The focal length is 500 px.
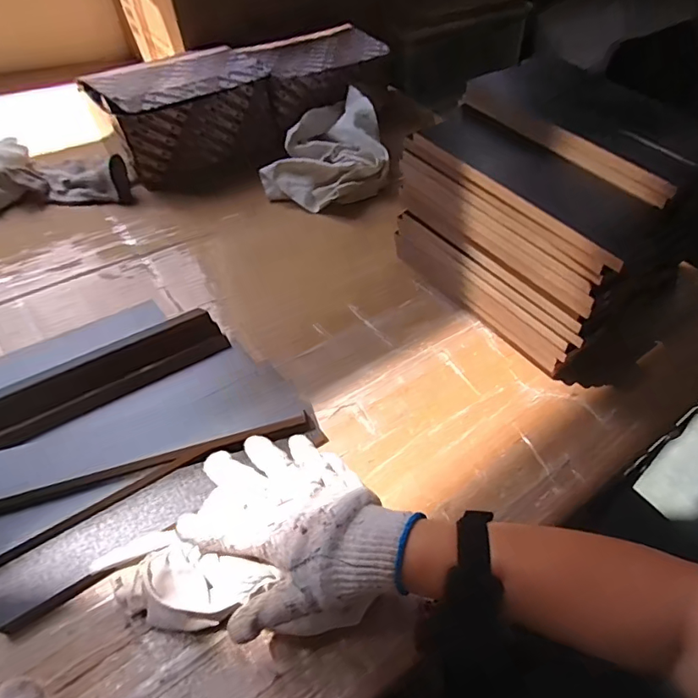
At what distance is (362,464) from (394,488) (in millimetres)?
41

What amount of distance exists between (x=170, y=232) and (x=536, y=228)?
516 millimetres

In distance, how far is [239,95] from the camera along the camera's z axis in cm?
86.3

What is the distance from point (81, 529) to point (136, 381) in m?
0.15

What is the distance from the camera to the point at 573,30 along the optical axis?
5.091 ft

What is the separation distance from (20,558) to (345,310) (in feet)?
1.30

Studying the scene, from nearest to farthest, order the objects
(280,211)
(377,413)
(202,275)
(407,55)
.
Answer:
(377,413), (202,275), (280,211), (407,55)

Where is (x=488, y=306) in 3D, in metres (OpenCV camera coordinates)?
(0.172, -0.048, 0.595)

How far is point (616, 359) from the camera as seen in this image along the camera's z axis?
0.56 metres

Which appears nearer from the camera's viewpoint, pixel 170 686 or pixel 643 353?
pixel 170 686

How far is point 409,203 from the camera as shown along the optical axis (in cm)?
65.1

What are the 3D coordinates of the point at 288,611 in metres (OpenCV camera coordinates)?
(-0.039, 0.183, 0.342)

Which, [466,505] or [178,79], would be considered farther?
[178,79]

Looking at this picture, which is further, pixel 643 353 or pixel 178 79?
pixel 178 79

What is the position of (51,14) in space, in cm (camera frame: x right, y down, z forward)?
(-71.6, -81.9, 149.9)

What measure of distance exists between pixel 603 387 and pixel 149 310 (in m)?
0.54

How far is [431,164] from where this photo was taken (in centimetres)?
58.2

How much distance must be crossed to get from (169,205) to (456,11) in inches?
34.15

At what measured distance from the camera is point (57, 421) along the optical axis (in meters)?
0.52

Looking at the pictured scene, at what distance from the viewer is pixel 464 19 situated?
1.27 metres

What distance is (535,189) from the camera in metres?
0.61

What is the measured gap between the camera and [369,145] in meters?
0.87

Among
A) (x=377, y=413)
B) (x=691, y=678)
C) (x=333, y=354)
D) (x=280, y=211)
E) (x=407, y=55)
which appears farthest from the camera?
(x=407, y=55)
